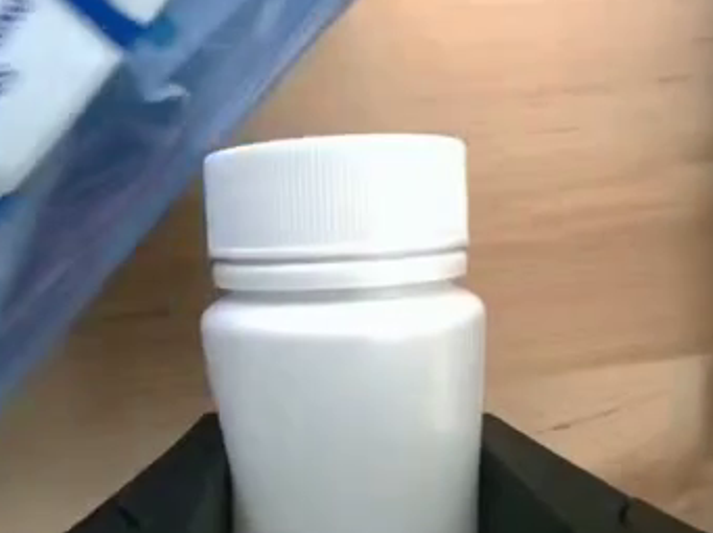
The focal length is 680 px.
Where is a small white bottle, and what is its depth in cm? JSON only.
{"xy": [346, 414], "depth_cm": 8.1}
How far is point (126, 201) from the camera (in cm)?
9.1
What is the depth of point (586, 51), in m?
0.139
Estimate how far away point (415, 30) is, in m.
0.132
